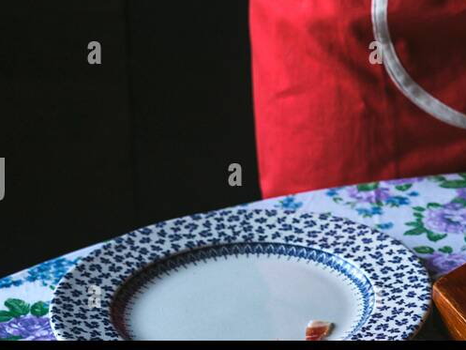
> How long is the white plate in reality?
0.26 meters
